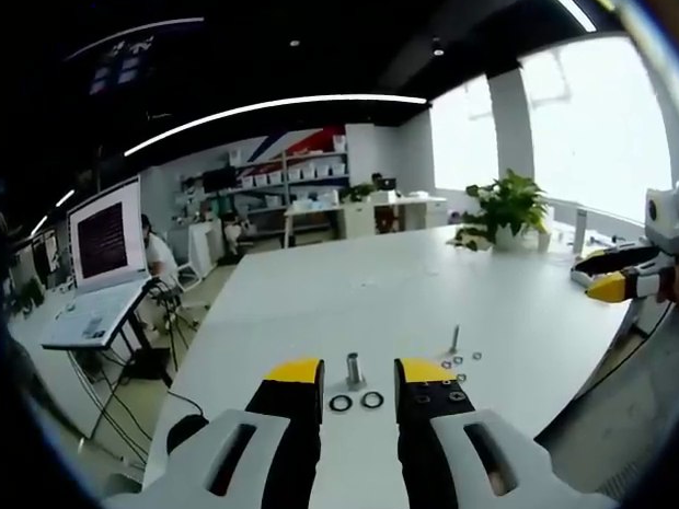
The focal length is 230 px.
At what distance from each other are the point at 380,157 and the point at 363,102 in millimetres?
1435

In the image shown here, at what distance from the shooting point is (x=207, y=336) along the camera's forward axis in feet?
1.583

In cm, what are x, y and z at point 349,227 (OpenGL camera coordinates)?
(13.7, 36.2, -305.6)

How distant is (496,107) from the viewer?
6.429ft

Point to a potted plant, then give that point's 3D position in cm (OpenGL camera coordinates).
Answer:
(503,212), at (63.5, 16.8, -73.2)

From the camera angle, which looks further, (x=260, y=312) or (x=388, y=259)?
(x=388, y=259)

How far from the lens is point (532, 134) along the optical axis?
5.231 ft

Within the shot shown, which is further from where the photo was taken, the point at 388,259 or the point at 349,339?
the point at 388,259

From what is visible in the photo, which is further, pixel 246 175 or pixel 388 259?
pixel 246 175

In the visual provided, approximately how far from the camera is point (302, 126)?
4919mm

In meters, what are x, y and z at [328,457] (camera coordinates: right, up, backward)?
(-0.020, -0.252, -0.207)

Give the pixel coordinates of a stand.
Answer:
[133,332]

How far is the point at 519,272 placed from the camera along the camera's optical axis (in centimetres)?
61.2

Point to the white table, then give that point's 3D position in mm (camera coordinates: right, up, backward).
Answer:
(353, 286), at (41, -95, -686)

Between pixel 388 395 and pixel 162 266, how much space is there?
215.2cm

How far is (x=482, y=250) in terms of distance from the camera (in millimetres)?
855

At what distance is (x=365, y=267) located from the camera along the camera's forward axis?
82.2cm

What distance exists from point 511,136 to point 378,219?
102.68 inches

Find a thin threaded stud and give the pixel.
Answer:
(455,338)

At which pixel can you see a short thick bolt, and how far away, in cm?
(355,372), 31.4 cm

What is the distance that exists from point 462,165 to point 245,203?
180.23 inches

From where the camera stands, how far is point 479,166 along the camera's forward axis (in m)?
2.778
